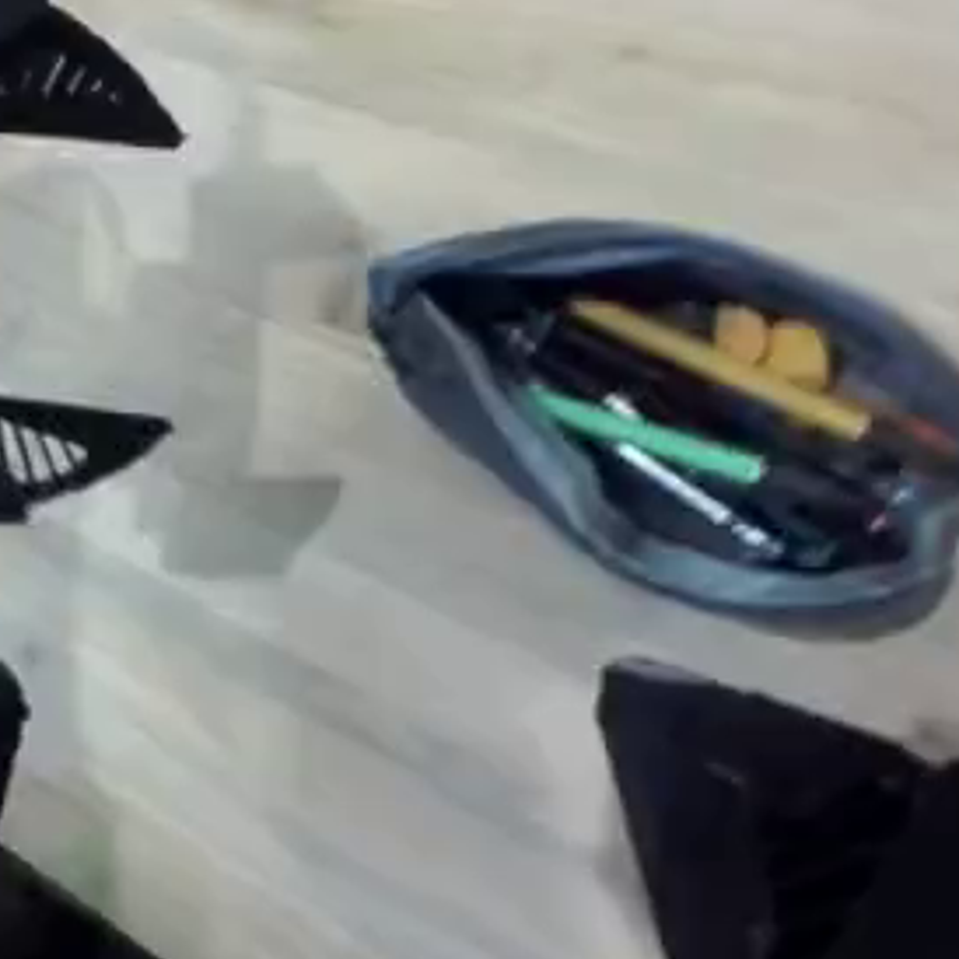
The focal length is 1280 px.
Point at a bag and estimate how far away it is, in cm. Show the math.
Location: (705, 414)
Endpoints: (622, 576), (740, 246)
Size in pixels = sqrt((740 - 622)^2 + (576 - 246)^2) = 350 px
Physical size ≈ 11.6 cm
Depth = focal length * physical size / size in pixels = 1280 * 11.6 / 350 = 42.4 cm
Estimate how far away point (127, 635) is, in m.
0.60
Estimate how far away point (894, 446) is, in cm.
41.9
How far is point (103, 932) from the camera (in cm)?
58.1
